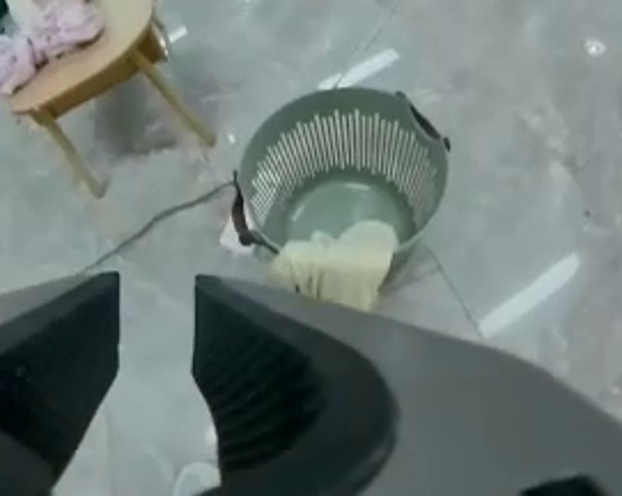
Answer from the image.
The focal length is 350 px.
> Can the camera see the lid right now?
nope
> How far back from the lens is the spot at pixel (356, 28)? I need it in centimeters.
approximately 112.1 cm
